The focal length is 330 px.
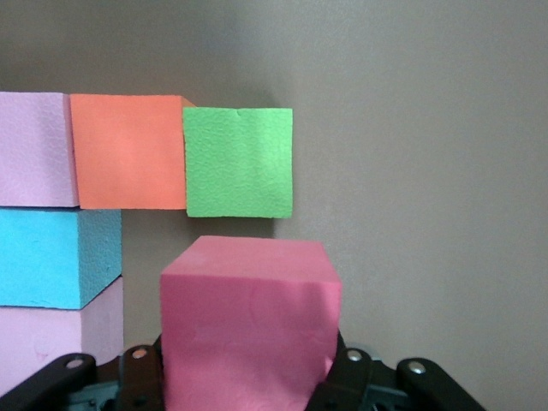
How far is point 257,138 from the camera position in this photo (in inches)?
7.05

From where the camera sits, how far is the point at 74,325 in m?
0.194

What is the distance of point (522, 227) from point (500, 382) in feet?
0.441

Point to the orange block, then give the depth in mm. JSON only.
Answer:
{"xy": [129, 152], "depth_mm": 177}

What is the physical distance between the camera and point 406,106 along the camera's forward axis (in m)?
0.236

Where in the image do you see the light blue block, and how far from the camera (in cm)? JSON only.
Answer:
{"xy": [55, 256], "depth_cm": 18.5}

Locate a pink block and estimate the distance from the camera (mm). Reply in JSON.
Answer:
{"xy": [32, 151], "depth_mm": 171}

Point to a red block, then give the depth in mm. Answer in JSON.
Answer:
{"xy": [249, 330], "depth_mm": 113}

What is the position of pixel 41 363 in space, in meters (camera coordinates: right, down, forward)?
(-0.141, 0.093, 0.198)

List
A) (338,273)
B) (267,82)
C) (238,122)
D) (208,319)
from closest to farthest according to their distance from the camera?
1. (208,319)
2. (238,122)
3. (267,82)
4. (338,273)

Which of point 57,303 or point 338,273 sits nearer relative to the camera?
point 57,303

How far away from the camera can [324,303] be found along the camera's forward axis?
11.1 cm

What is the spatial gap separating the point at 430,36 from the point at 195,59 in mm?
163

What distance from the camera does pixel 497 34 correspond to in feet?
0.752

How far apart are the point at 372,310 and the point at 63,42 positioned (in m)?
0.295

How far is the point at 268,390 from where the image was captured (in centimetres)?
11.6

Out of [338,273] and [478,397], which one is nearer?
[338,273]

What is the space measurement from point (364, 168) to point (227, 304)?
16.6cm

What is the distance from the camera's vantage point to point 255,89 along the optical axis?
23.1cm

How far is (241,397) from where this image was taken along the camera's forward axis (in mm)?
116

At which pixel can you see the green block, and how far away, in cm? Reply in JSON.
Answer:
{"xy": [238, 163], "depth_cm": 18.1}

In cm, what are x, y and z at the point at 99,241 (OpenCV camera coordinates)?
(-11.4, 2.1, 21.2)
